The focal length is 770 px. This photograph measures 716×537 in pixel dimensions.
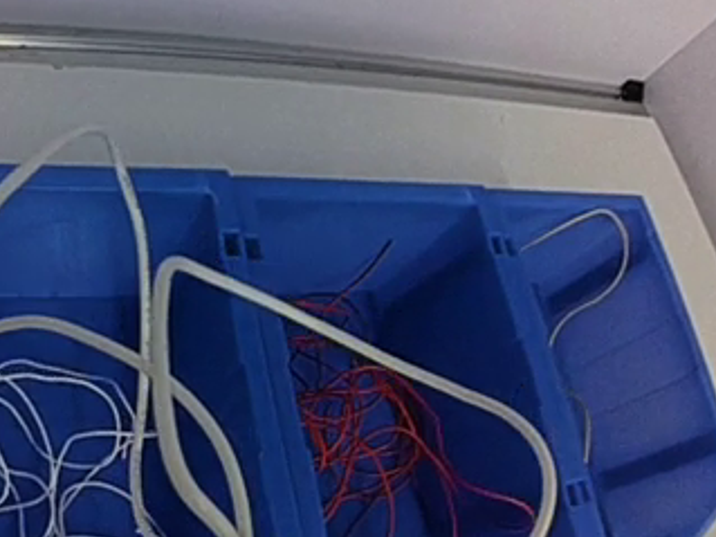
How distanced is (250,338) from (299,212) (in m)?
0.08

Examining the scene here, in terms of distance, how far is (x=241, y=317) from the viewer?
0.31 m

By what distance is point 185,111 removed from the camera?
48.1 cm

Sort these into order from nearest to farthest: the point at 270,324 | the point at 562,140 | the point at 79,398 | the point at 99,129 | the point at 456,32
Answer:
the point at 270,324 < the point at 79,398 < the point at 99,129 < the point at 456,32 < the point at 562,140

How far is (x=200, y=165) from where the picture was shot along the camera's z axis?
0.47 meters

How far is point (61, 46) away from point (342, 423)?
1.002 feet

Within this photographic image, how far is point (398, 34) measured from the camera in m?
0.61

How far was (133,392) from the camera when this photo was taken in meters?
0.38

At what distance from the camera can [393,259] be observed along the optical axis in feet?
1.46

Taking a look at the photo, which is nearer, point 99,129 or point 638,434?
point 99,129

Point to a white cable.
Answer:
(160,333)

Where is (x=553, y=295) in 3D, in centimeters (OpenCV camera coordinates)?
(14.5, 2.1, 55.8)

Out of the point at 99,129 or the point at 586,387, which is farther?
the point at 586,387

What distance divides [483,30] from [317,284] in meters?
0.32

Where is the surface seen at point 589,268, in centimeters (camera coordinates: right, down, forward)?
(16.5, 0.2, 53.0)

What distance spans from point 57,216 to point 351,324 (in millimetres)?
211

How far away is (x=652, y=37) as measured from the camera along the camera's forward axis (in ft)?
2.43

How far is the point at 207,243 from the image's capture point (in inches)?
12.72
